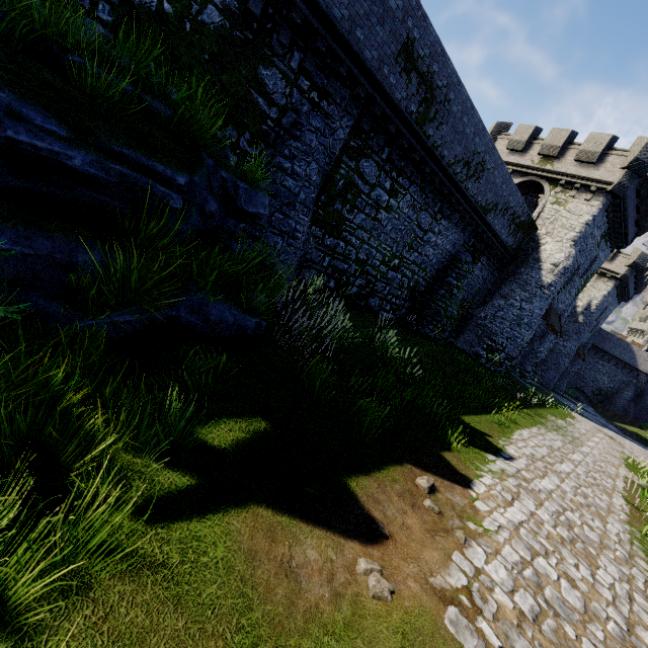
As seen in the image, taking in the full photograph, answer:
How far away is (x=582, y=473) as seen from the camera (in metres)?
9.77

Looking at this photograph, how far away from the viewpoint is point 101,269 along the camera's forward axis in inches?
155

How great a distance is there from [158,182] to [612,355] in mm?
62565

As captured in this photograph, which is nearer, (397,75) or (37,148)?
(37,148)

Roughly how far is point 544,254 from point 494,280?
359 centimetres

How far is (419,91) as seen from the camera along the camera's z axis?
1211cm

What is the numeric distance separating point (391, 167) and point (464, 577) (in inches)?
554

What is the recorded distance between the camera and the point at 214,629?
214cm

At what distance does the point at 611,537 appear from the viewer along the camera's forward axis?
6.49 m

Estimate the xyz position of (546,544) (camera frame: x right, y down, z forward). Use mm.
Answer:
(3408, 3377, 4969)

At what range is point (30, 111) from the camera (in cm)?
341

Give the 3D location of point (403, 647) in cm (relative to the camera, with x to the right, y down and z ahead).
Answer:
(61, 248, 249)

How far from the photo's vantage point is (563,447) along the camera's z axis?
11.7 metres

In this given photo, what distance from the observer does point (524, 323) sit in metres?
22.8

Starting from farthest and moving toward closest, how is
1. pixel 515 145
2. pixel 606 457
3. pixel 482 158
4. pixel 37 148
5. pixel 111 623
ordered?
pixel 515 145 → pixel 482 158 → pixel 606 457 → pixel 37 148 → pixel 111 623

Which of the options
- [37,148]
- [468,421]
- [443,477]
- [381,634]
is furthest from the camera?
[468,421]

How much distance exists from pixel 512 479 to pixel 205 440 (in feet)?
20.6

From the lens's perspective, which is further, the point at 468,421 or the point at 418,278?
the point at 418,278

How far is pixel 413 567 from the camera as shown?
3.34m

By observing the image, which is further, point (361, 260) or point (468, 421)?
point (361, 260)

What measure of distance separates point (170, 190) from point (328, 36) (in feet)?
27.9

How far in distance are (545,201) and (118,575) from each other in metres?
29.7

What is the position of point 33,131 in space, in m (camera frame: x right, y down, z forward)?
(-3.06, -2.03, 3.42)
